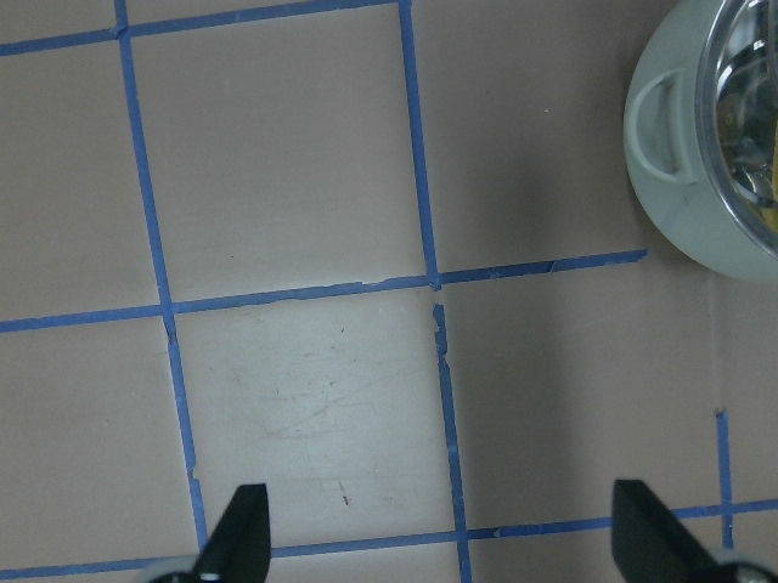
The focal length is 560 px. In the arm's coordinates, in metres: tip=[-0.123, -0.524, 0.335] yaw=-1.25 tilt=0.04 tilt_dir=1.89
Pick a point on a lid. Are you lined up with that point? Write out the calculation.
Lid: at (738, 69)
Going straight down, the gripper lands at: (420, 317)
Gap right in the picture ~ 0.236 m
Gap up in the picture ~ 0.194 m
Picture right, in the arm's axes = (cos(yaw), sin(yaw)) = (cos(-1.25), sin(-1.25)) = (0.315, -0.949)
Picture up, in the arm's axes = (-sin(yaw), cos(yaw)) = (0.949, 0.315)
Move = gap right * picture right + gap up * picture up = 0.236 * (0.315, -0.949) + 0.194 * (0.949, 0.315) = (0.258, -0.163) m
Goal = tip + move = (-0.123, -0.524) + (0.258, -0.163) = (0.135, -0.687) m
Distance to move = sqrt(0.258**2 + (-0.163)**2) = 0.305 m
Lined up (within 0.02 m)? 0.305 >= 0.02, so no
